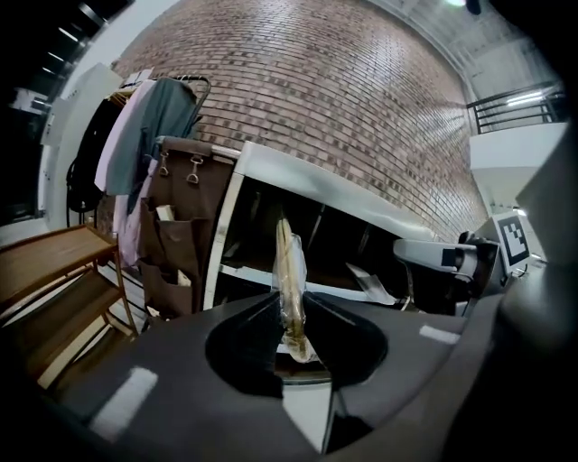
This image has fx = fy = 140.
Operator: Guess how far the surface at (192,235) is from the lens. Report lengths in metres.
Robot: It's roughly 0.278 m from the lens.
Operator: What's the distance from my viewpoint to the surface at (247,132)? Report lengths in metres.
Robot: Somewhere near 0.714 m.
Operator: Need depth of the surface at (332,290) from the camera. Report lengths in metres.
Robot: The surface at (332,290) sits about 0.423 m away.
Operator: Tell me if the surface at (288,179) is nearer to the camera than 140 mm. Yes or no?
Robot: No
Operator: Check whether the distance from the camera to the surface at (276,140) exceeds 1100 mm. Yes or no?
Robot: No
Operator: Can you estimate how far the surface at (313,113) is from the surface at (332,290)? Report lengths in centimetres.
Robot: It comes to 101.1 cm.
